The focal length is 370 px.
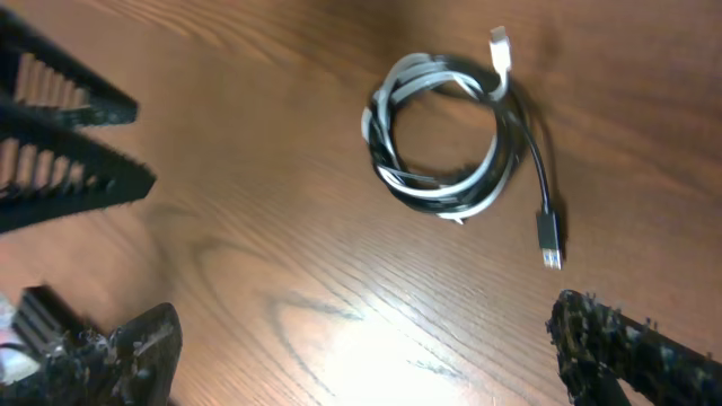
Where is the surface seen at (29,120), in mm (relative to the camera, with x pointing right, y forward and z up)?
(-108, 120, 27)

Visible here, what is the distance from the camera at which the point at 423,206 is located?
0.285 meters

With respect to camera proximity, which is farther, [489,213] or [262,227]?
[262,227]

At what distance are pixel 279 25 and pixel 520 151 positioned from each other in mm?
275

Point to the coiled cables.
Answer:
[445, 142]

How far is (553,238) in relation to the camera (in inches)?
9.70

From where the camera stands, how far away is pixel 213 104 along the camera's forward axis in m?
0.409

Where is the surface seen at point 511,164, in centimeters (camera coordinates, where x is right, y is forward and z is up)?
(11.1, 26.5, 2.7)

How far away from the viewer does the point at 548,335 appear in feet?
0.833

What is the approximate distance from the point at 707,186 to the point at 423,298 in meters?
0.199

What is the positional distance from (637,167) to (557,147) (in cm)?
5.1

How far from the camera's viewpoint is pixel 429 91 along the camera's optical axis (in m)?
0.308

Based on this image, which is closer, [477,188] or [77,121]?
[77,121]

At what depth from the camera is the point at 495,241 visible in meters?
0.275

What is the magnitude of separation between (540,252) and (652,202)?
76 millimetres

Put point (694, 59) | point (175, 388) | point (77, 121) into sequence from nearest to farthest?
point (77, 121)
point (694, 59)
point (175, 388)

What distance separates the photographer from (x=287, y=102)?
1.205ft

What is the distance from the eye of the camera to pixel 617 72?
0.255 m
